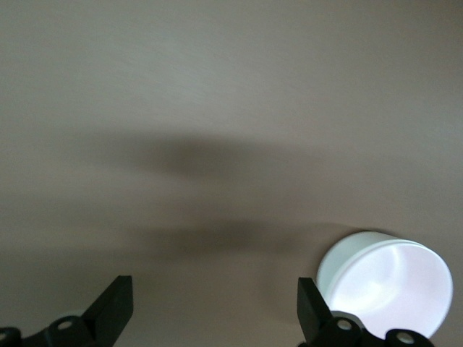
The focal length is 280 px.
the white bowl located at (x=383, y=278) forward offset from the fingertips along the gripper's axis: 5 in
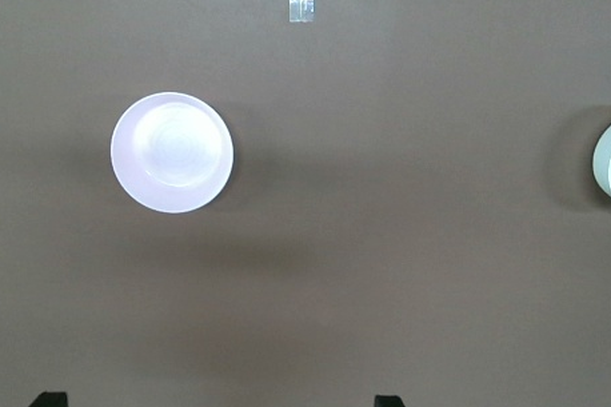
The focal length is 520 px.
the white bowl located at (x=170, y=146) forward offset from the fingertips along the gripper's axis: 16 in
